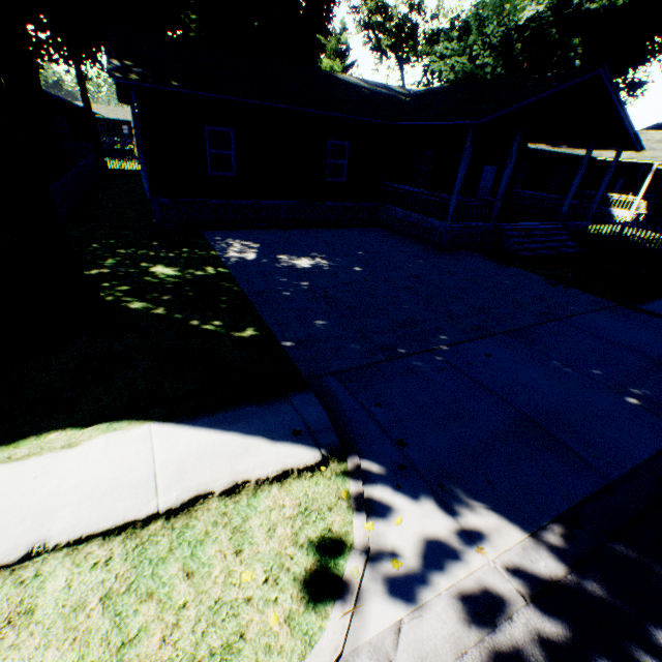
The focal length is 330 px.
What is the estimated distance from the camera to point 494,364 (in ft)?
20.0

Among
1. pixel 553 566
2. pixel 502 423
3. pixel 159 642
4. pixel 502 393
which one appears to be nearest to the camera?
pixel 159 642

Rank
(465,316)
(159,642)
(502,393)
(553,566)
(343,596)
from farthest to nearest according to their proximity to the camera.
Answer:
(465,316) → (502,393) → (553,566) → (343,596) → (159,642)

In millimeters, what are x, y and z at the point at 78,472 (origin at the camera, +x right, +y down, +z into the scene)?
(-2610, 1457, 3416)

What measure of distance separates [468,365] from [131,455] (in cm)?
529

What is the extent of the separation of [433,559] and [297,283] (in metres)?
6.95

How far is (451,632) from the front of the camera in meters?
2.59

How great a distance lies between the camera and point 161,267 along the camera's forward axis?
903 centimetres

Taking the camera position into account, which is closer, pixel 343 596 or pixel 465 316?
pixel 343 596

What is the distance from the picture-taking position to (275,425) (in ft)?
13.9

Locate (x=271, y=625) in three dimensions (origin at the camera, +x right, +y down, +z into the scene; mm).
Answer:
(-444, 2195, 2469)

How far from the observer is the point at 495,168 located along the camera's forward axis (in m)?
19.2

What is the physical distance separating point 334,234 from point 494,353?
9641 mm

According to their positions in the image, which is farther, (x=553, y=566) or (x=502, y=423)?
(x=502, y=423)

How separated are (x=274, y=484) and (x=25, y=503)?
230 centimetres

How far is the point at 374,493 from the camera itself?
356cm

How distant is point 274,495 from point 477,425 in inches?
114

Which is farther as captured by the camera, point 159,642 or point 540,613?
point 540,613

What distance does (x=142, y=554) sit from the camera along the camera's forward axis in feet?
9.19

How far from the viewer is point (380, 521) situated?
3309 mm

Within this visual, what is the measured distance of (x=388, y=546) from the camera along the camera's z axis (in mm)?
3115

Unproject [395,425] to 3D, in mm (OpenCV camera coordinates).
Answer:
(871, 1276, 4461)

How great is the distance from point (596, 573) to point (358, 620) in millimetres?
2294
